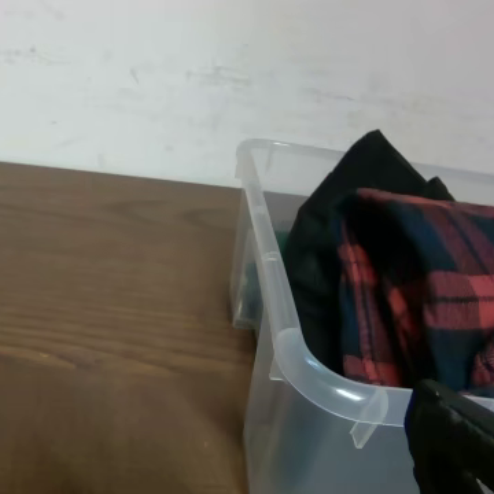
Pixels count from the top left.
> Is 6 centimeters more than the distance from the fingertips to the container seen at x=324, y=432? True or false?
False
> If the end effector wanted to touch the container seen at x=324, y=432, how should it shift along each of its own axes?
Right by 5.6 centimeters, down by 7.0 centimeters and forward by 5.5 centimeters
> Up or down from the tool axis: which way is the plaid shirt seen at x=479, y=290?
Down
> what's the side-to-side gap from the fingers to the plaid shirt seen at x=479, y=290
Right by 13.7 centimeters
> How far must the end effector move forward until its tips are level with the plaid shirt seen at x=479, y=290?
Approx. 10.4 centimeters
